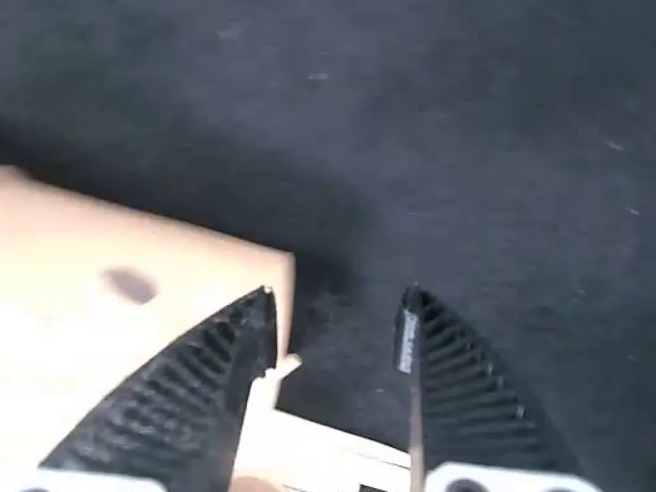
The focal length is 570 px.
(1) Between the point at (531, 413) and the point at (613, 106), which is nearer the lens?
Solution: the point at (531, 413)
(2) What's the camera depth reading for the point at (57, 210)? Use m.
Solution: 0.161 metres
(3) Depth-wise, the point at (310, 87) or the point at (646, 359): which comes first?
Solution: the point at (310, 87)
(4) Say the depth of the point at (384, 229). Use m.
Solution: 0.186 metres
